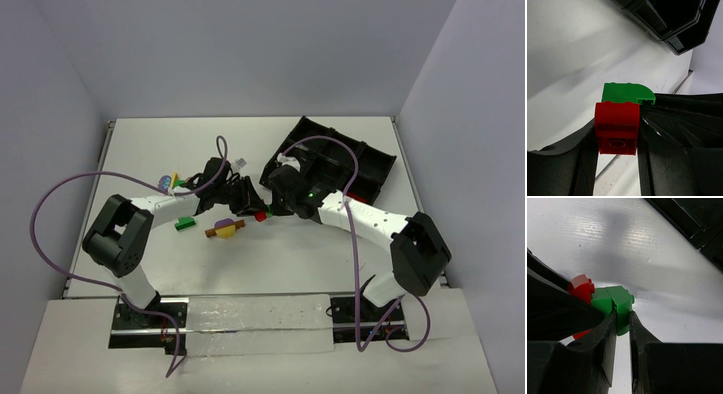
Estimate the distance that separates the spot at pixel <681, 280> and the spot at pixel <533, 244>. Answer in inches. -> About 10 inches.
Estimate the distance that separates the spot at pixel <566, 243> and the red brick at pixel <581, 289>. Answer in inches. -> About 6 inches.
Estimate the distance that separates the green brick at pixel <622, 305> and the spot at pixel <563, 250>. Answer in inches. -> About 7 inches.
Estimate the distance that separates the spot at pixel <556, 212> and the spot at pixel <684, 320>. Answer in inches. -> About 10 inches.
